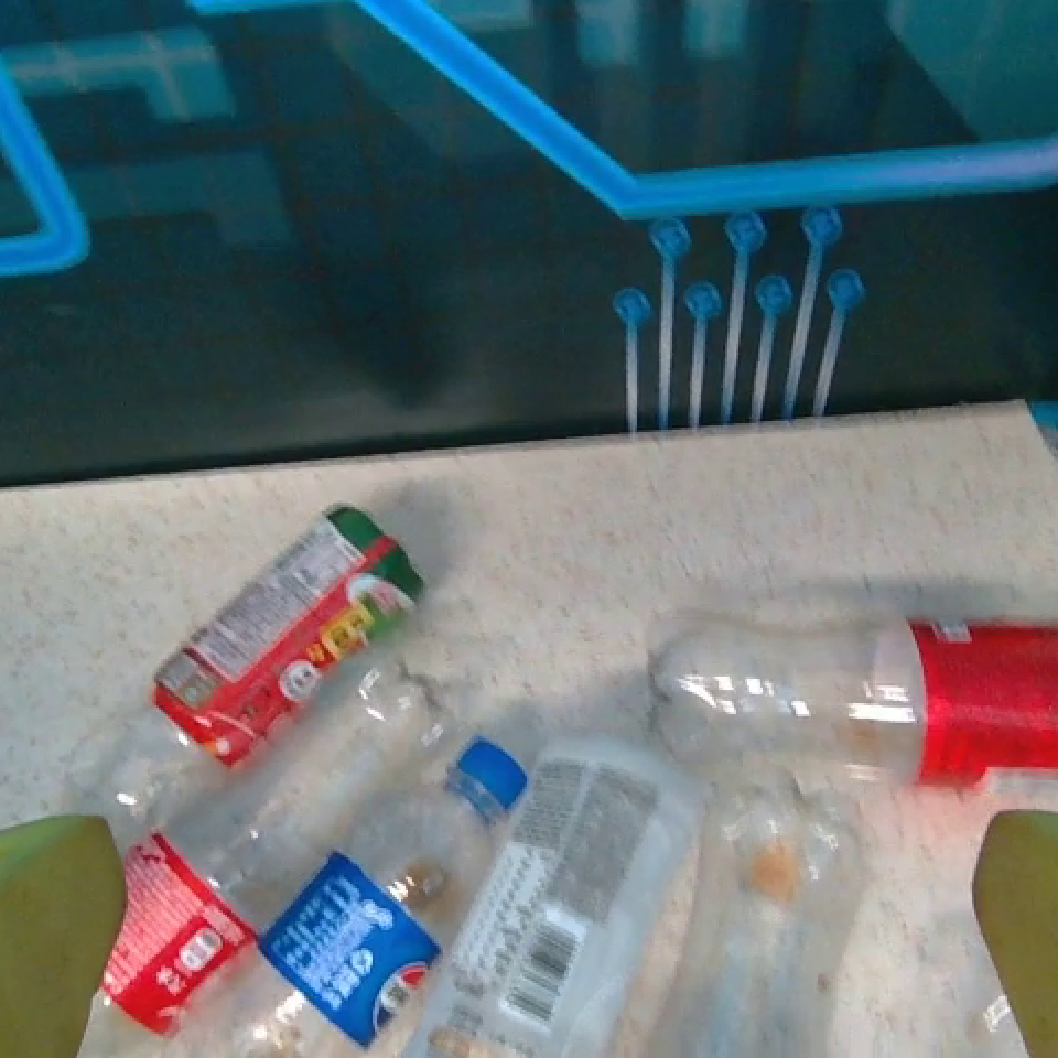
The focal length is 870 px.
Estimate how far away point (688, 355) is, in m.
0.475
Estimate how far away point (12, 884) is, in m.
0.076
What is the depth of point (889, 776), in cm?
37.3
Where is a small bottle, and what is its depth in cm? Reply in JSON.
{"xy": [959, 704], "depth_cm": 32.2}
